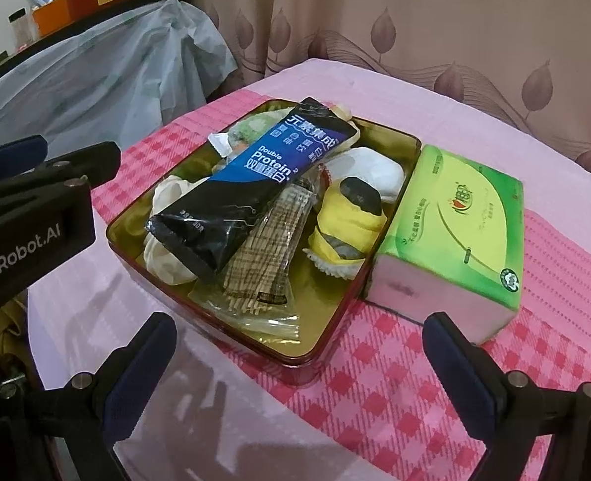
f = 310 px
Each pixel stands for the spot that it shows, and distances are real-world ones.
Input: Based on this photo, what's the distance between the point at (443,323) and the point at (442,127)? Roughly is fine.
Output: Approx. 37 cm
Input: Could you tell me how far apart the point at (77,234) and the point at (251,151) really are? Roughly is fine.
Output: Approx. 14 cm
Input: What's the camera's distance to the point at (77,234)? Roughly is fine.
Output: Approx. 8 cm
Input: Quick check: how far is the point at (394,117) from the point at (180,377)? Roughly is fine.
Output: Approx. 39 cm
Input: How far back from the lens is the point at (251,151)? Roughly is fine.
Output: Approx. 20 cm
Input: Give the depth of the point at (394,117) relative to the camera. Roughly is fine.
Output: Approx. 38 cm
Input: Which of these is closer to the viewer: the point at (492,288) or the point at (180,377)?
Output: The point at (492,288)
